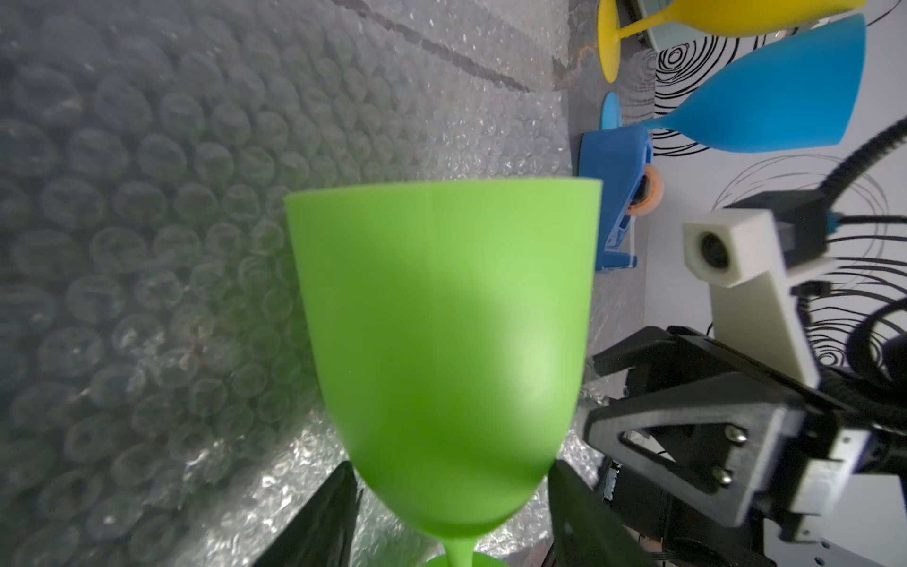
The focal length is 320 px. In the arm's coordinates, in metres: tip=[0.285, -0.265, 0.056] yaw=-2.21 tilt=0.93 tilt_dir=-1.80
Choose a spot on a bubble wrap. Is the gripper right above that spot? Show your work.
Bubble wrap: pixel (181, 111)
Where the gripper would land: (450, 464)
Offset right in the image ≈ -0.045 m
Offset up in the image ≈ 0.092 m
Image right, in the arm's axes = (cos(yaw), sin(yaw)) = (cos(-2.21), sin(-2.21)) = (-0.597, -0.803)
Image up, in the arm's axes = (-sin(yaw), cos(yaw)) = (0.803, -0.597)
Move = offset right × image right + offset up × image up = -0.045 × (-0.597, -0.803) + 0.092 × (0.803, -0.597) = (0.101, -0.019) m
New position = tip + move = (0.285, -0.265) + (0.101, -0.019) = (0.386, -0.284) m
Length of the move = √(0.101² + (-0.019)²) = 0.103 m
Lined up (within 0.02 m)? 0.103 ≥ 0.02, so no
